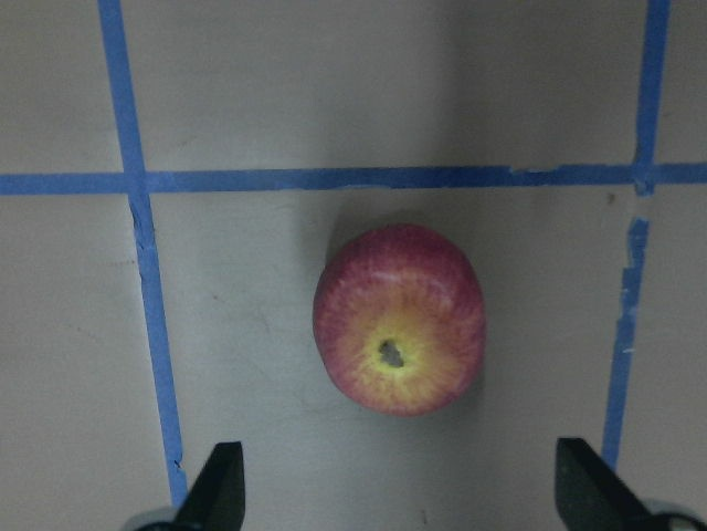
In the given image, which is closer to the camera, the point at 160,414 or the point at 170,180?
the point at 170,180

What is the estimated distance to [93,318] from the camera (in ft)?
0.84

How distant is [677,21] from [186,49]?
0.21 metres

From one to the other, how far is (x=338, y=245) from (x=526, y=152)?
97 mm

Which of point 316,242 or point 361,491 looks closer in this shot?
point 316,242

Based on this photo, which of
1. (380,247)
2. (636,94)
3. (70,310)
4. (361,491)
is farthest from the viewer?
(361,491)

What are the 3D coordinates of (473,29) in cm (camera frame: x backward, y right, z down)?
(-22.2, 5.1, -10.3)

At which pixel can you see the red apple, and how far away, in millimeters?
[400,319], 195 millimeters

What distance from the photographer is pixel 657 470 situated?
286mm

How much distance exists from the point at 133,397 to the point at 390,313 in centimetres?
15.9

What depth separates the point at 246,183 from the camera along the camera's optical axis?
9.41 inches

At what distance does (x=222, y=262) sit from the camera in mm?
250

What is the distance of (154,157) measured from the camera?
236mm

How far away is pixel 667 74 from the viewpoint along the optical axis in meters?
0.23

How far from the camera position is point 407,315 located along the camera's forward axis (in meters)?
0.19

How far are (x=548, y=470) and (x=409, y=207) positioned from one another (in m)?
0.17

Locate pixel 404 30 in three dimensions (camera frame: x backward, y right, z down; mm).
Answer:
(-222, 21, -103)

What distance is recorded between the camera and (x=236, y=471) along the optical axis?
0.459 ft
